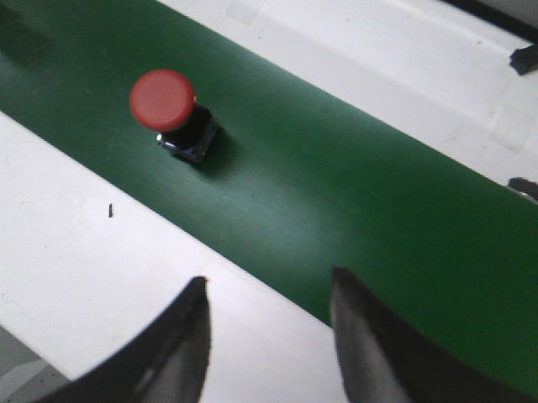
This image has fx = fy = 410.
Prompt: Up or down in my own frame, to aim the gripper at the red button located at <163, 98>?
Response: Go up.

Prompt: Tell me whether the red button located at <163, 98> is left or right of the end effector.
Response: Left, I think.

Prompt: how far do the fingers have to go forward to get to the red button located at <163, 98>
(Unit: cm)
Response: 13.6 cm in the pointing direction.

